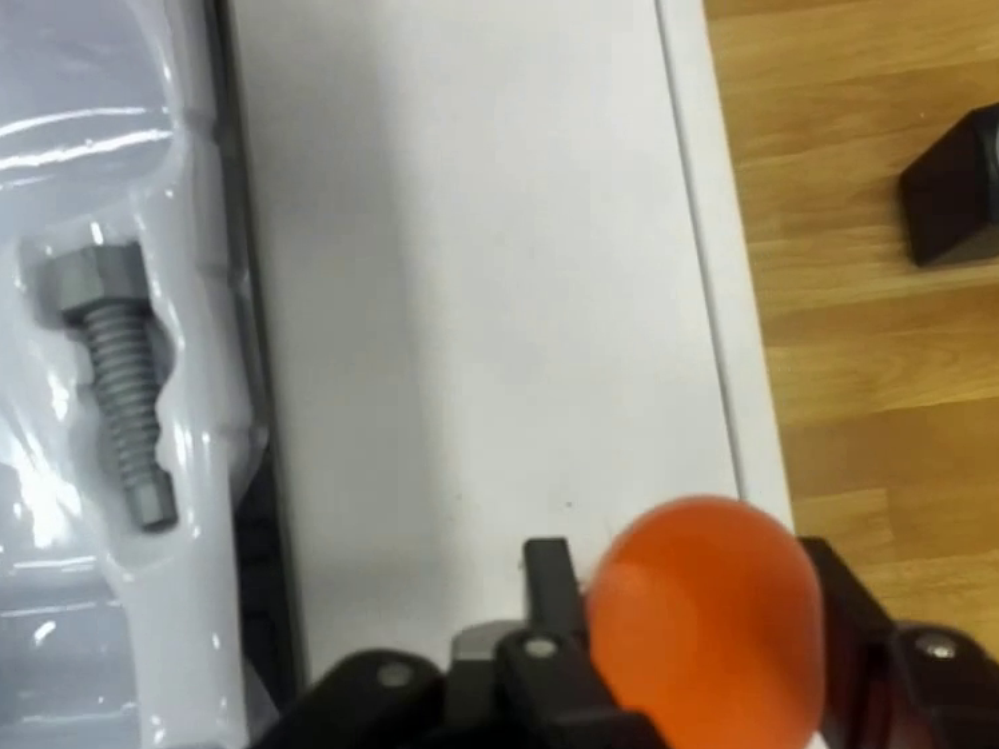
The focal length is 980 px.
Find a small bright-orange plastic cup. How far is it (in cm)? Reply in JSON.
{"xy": [703, 589], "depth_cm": 16.0}
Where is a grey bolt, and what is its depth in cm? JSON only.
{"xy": [98, 278], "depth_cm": 18.1}
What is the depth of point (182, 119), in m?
0.188
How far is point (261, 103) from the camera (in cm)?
23.7
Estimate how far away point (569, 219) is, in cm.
23.8
